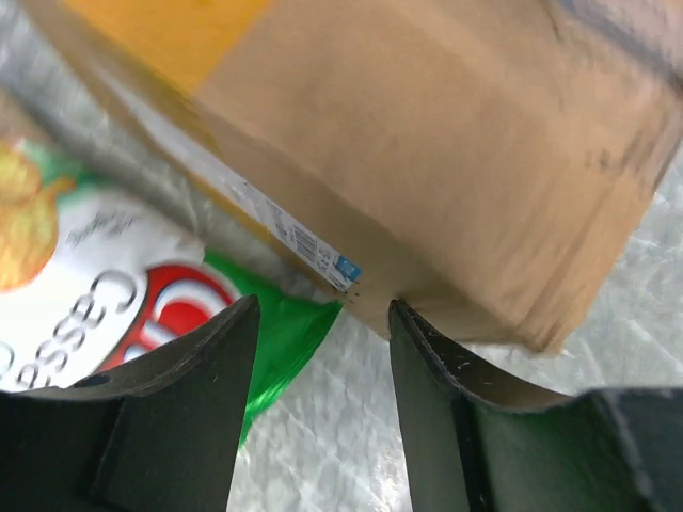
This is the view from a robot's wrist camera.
The arm's lateral step to align the jaws with the box at pixel (459, 157) is 1.3 inches right.
The fingertips would come level with the green chip bag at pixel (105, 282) after a forward move of 1.0 inches.
The lateral move that lines the hand up with the green chip bag is 3.9 inches left.
